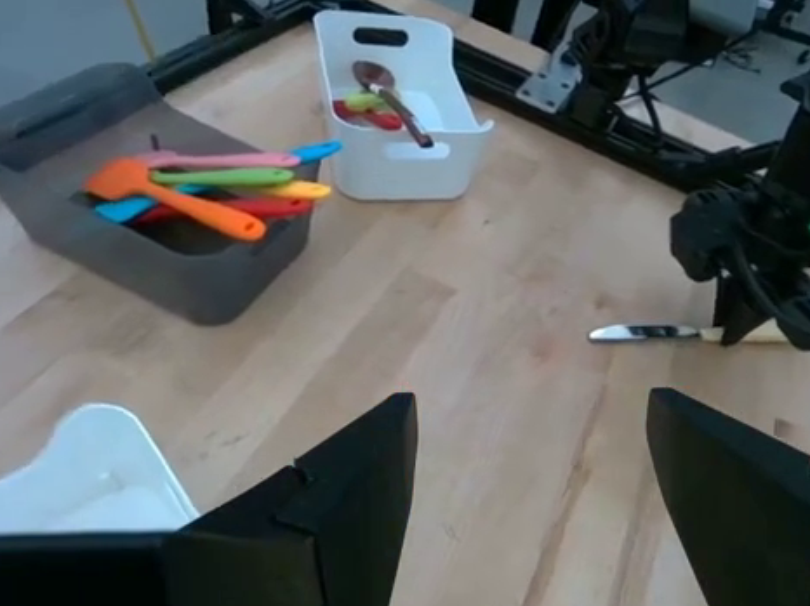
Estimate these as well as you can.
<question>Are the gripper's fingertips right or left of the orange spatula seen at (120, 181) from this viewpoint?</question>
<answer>right</answer>
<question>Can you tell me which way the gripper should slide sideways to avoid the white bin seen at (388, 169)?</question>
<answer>right</answer>
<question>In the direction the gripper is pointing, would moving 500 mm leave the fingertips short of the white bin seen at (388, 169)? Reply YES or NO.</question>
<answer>NO</answer>
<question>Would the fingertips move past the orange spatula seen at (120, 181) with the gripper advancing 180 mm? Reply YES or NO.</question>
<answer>NO</answer>
